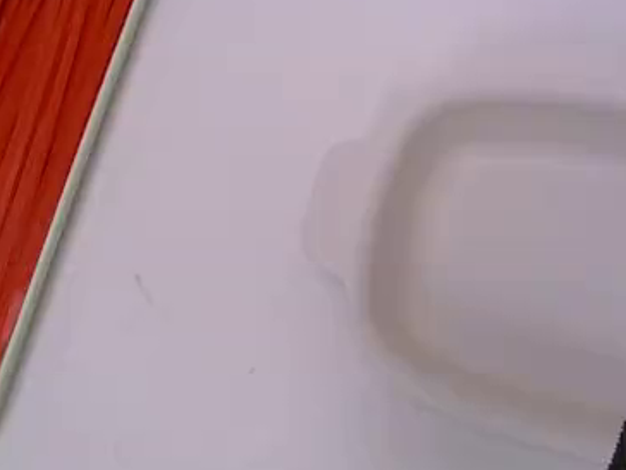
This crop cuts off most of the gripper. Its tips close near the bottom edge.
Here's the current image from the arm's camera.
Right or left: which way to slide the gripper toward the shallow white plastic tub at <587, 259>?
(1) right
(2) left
1
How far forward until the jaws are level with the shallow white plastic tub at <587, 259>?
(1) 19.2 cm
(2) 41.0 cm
1
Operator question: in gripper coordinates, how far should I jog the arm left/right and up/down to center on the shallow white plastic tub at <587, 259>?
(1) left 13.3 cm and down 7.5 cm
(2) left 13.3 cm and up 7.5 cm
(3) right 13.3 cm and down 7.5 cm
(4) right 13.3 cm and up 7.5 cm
3
